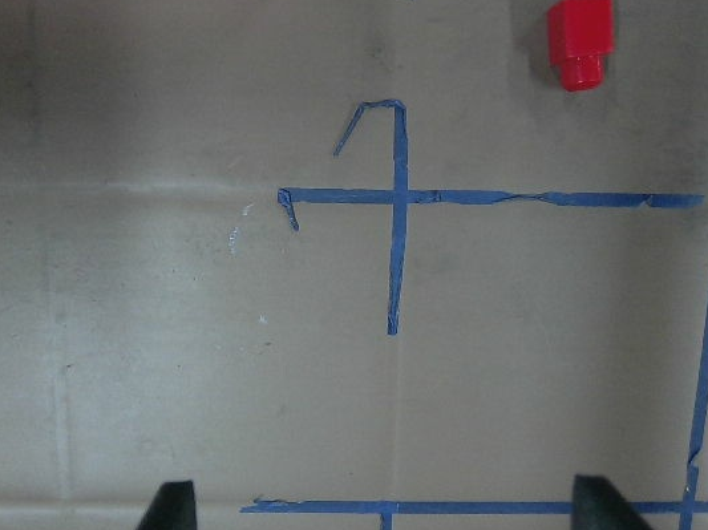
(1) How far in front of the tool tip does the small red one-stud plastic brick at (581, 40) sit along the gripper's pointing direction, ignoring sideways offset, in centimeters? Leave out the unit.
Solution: 25.2
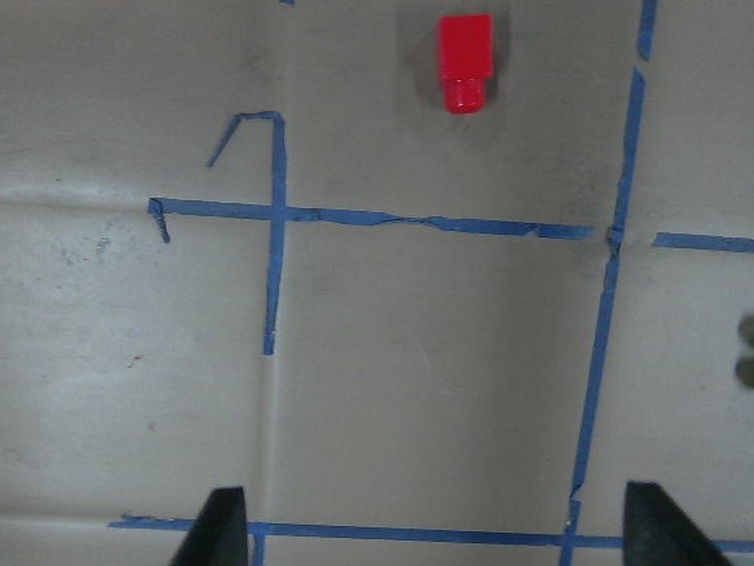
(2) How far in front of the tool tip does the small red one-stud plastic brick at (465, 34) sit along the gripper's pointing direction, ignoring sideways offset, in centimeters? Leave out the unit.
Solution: 23.5
